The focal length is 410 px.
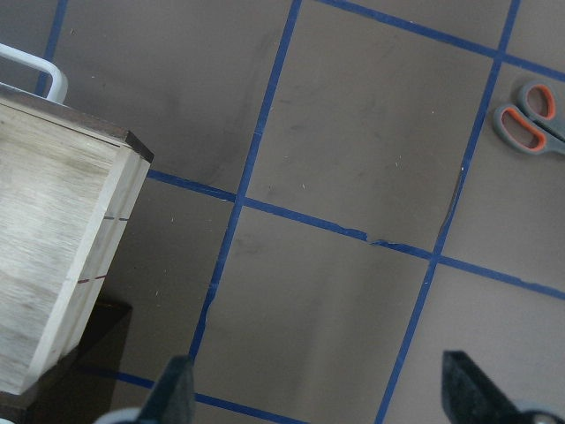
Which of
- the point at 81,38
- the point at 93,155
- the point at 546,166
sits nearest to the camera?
the point at 93,155

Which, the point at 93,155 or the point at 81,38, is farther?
the point at 81,38

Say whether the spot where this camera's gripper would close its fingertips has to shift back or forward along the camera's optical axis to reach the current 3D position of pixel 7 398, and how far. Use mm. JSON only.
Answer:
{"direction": "forward", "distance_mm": 110}

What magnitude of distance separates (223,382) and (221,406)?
3.0 cm

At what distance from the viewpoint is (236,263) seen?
0.47 metres

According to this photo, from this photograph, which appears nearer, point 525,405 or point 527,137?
point 527,137

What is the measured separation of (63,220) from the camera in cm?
35.2

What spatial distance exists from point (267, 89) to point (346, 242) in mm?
194

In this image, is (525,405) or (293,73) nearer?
(293,73)

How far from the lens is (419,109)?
18.21 inches

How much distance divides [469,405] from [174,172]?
1.299 ft

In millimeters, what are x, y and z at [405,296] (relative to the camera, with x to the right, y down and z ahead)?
(143, 97, 482)

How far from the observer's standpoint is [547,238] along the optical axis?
0.48 metres

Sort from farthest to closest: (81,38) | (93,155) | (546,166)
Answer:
(546,166) → (81,38) → (93,155)

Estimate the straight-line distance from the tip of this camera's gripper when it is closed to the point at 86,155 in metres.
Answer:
0.28

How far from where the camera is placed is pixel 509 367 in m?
0.49

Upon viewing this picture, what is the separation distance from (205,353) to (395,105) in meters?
0.36

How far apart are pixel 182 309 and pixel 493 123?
0.41m

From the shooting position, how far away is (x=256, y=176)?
464 millimetres

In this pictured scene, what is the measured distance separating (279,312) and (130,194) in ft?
0.73

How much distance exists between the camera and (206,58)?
45.0cm

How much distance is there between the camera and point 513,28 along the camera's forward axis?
1.500ft

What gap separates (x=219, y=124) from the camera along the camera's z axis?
0.46 meters

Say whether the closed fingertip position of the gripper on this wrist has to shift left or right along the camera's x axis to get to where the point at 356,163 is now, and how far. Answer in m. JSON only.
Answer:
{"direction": "right", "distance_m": 0.070}

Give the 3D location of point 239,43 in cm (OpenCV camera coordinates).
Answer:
(-4.8, -18.7, 45.0)

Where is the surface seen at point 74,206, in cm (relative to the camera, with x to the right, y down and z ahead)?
(-18.1, -0.6, 35.4)

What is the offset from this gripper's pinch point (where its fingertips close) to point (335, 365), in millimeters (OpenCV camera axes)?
(49, 122, 327)
